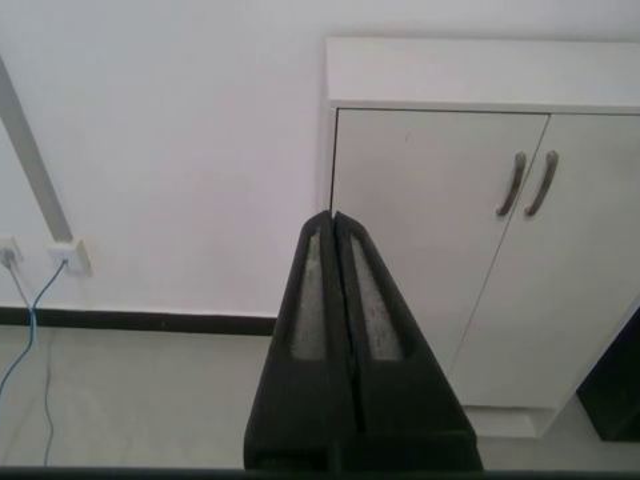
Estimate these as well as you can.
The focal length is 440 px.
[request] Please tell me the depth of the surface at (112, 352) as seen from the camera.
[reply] 106.0 cm.
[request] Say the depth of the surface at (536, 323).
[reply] 70.4 cm.
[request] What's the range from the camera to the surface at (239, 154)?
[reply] 80.5 cm.
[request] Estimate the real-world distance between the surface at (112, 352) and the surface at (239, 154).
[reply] 62.4 cm.
